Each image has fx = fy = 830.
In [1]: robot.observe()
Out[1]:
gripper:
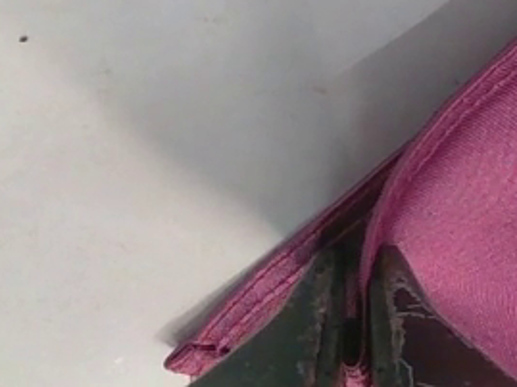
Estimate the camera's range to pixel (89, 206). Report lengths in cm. 13.5
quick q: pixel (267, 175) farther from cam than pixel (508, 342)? no
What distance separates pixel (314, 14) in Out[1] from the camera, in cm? 11.4
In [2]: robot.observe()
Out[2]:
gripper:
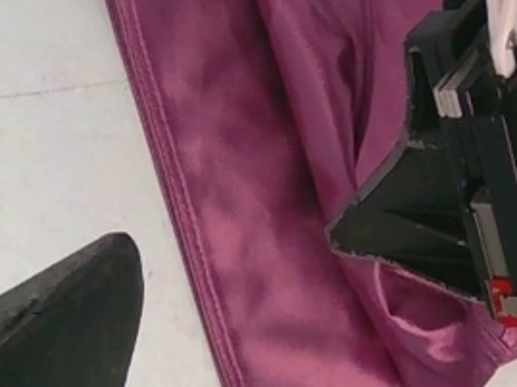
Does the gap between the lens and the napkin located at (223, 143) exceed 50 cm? no
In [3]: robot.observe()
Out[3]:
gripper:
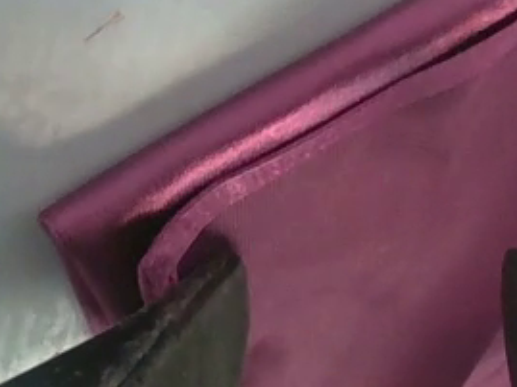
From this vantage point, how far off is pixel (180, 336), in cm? 11.0
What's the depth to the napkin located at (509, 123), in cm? 18.2
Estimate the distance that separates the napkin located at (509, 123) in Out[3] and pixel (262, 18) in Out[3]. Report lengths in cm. 8.2
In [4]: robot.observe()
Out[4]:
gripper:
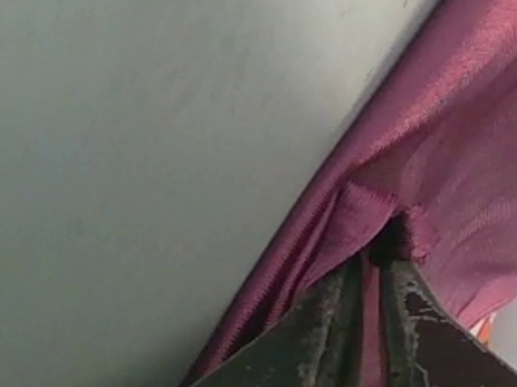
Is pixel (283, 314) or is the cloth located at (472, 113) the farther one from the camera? cloth located at (472, 113)
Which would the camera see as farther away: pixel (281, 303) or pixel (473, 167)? pixel (473, 167)
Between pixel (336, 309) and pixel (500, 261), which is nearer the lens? pixel (336, 309)
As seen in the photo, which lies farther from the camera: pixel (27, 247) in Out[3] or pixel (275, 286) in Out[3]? pixel (275, 286) in Out[3]
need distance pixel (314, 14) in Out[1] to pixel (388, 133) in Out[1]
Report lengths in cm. 2.6
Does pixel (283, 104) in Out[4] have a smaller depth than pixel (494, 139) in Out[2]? yes
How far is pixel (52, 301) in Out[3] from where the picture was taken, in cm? 12.9
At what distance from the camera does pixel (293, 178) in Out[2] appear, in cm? 35.7
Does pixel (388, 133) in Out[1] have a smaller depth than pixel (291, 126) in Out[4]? no
